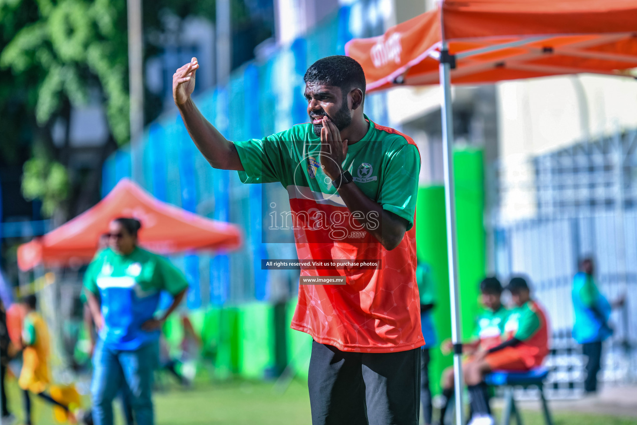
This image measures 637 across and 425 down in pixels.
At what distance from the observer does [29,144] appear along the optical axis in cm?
7621

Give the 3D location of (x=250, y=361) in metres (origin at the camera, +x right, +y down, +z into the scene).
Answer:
(-1.34, 2.91, 33.97)

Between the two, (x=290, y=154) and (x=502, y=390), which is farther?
(x=502, y=390)

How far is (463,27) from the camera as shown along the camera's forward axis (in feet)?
34.2

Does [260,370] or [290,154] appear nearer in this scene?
[290,154]

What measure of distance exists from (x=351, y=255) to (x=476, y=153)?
556 inches

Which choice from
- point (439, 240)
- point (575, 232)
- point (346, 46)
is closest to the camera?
point (346, 46)

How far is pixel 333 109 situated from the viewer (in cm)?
630

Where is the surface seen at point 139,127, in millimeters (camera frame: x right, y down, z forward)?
(-5094, -2426, 49603)

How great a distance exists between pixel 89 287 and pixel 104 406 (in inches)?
60.7

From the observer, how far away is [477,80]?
14.1m

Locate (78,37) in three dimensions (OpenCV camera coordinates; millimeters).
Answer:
(-7456, -5452, 54076)

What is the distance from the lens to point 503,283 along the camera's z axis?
24511 mm

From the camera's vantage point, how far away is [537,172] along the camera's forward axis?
26.5 meters

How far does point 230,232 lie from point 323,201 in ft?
72.9

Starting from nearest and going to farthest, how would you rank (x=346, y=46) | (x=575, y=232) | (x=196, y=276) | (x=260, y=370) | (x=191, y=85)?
(x=191, y=85) → (x=346, y=46) → (x=575, y=232) → (x=260, y=370) → (x=196, y=276)

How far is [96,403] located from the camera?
42.2ft

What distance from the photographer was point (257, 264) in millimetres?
30736

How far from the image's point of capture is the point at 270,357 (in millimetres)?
32314

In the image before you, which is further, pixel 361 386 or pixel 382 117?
pixel 382 117

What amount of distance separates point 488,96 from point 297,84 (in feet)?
24.4

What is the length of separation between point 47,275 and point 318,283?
114 feet

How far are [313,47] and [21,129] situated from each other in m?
38.7
